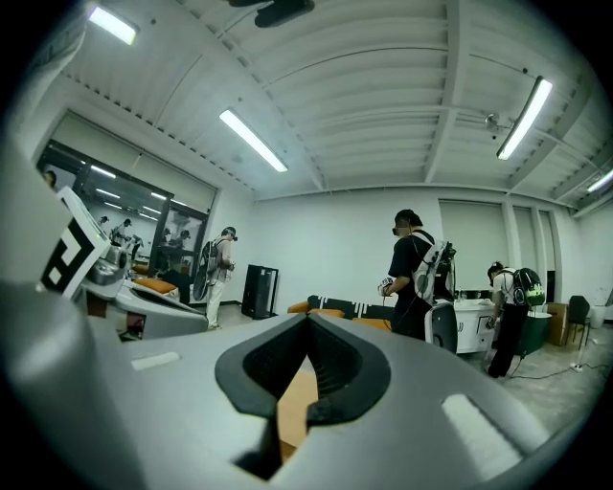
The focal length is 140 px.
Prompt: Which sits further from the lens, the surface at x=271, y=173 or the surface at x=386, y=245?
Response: surface at x=271, y=173

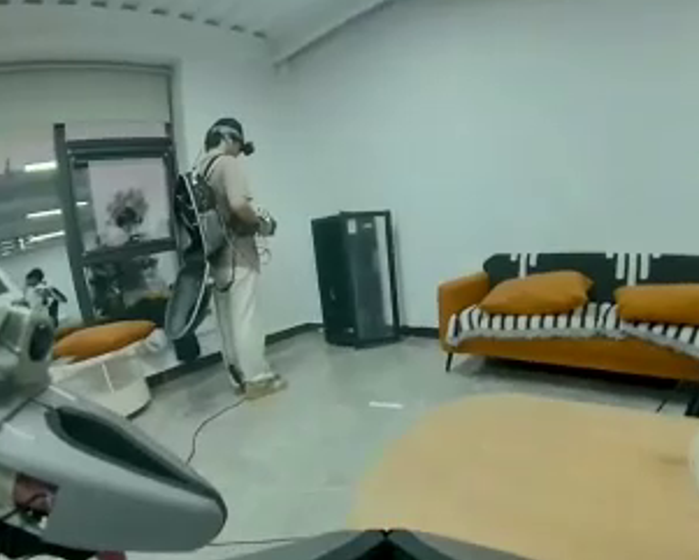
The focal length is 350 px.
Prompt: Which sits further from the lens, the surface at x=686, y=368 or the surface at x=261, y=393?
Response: surface at x=261, y=393

